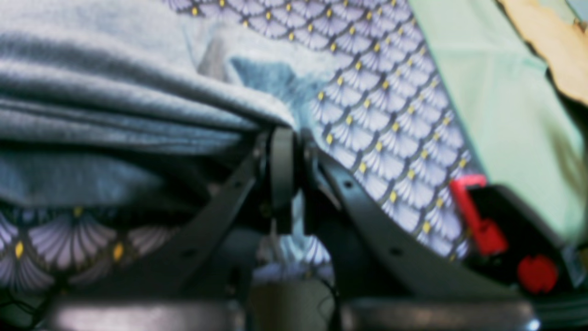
Input: Checking: how far is the spot at [452, 35] from my camera right now, in mm?
Output: About 284 mm from the camera.
Input: In the actual world, the spot at [329, 176] is how far from the spot at [421, 59], in mm?
Output: Estimated: 223 mm.
Input: how far away is the spot at [424, 231] from the spot at [452, 35]
Measure in mm.
Output: Just about 243 mm.
Input: Between the spot at [329, 176] and the spot at [558, 133], which is further from where the shot was taken?
Output: The spot at [558, 133] is farther.
Input: Give me the range from the camera to the spot at [424, 231]. Measure in mm.
Output: Looks like 167 mm.
Input: Camera-to-spot at [454, 231] range, in mm?
Output: It's about 173 mm away.
Input: Tell me if the spot at [344, 54] is nearer to the camera than 90 mm.
Output: no
